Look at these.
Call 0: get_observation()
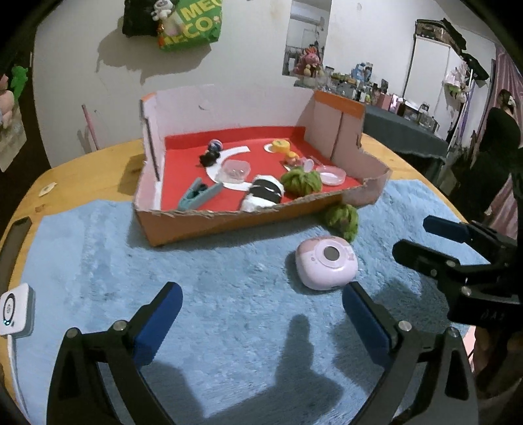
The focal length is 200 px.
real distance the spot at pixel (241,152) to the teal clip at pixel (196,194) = 13.5 cm
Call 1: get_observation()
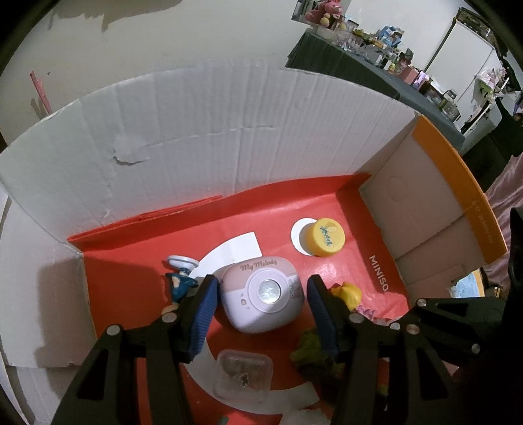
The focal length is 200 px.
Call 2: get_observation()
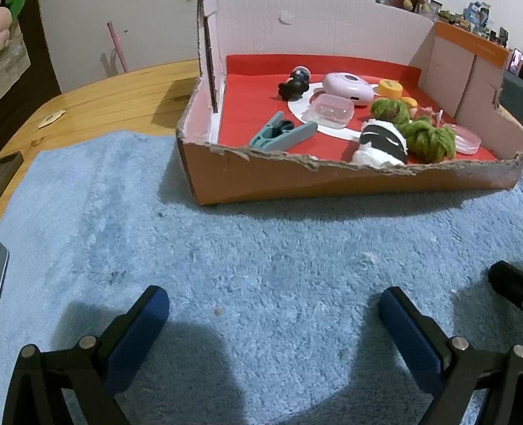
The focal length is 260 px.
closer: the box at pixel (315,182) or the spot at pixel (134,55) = the box at pixel (315,182)
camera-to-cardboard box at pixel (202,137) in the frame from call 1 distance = 8.7 cm
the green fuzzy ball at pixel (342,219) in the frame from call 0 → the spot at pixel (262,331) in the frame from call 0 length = 12.3 cm
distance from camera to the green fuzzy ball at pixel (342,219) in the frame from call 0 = 18.0 cm
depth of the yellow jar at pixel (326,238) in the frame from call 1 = 14.2 cm
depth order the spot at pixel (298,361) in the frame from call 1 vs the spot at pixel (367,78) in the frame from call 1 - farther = the spot at pixel (367,78) in the frame from call 1
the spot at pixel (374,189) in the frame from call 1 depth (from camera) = 17.3 cm
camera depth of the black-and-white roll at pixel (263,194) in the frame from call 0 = 17.3 cm
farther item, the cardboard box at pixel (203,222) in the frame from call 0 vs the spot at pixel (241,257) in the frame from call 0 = the spot at pixel (241,257) in the frame from call 0
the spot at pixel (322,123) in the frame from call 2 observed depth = 18.8 cm
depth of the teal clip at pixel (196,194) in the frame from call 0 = 19.2 cm
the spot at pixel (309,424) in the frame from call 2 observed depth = 7.3 cm
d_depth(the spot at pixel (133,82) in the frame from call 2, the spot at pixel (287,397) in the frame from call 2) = 22.8 cm
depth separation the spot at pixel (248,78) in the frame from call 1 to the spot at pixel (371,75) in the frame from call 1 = 43.5 cm
